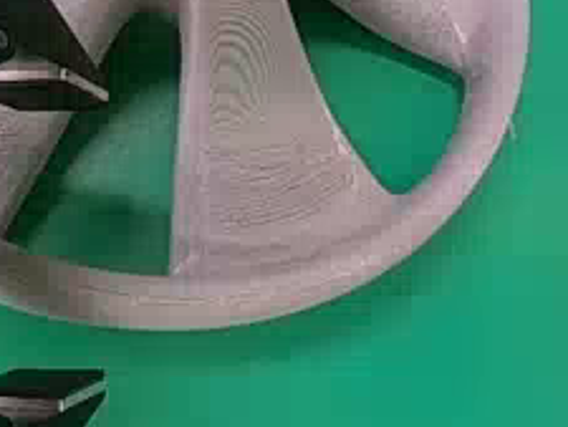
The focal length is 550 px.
Is the gap between the camera and the point at [561, 365] smaller than 40 centimeters? Answer in JSON.
Answer:
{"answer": true}
How far back from the lens is the point at [432, 418] (centimeters)? Answer in JSON.
Answer:
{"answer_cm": 26.8}
How far off is the point at [405, 137] from whoever took this picture (centimeters)? Answer in JSON.
Answer:
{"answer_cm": 29.9}
What is the depth value of the point at [342, 387] (centimeters)? Answer in JSON.
Answer:
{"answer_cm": 26.4}
